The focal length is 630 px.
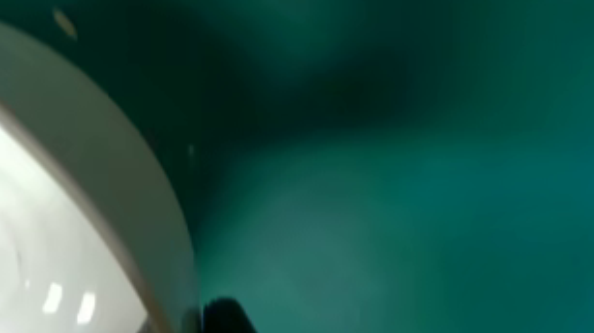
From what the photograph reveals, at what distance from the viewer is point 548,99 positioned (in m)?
0.12

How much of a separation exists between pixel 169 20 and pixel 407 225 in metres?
0.06

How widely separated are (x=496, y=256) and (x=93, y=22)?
0.09 m

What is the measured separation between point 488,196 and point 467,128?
15 millimetres

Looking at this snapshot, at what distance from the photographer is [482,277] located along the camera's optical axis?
5.28 inches

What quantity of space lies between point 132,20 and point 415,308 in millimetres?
82

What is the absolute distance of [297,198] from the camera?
12.9 centimetres

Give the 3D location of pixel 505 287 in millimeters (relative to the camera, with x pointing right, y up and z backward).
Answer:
(40, -23, -135)

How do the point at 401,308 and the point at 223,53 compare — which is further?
the point at 401,308

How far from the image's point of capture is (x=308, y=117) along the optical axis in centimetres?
12.2

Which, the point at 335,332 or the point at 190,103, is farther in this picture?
the point at 335,332

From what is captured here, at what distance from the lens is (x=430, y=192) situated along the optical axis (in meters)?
0.13

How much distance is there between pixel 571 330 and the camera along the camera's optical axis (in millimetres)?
137

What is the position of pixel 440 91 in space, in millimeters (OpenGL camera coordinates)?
(25, 14, -118)

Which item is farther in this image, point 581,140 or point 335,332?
point 335,332

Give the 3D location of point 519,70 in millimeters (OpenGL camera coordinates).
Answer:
(38, 17, -116)

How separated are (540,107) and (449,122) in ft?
0.05

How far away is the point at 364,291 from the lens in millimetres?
138

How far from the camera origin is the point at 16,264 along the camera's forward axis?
0.399 ft

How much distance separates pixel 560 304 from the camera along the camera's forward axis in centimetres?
13.5
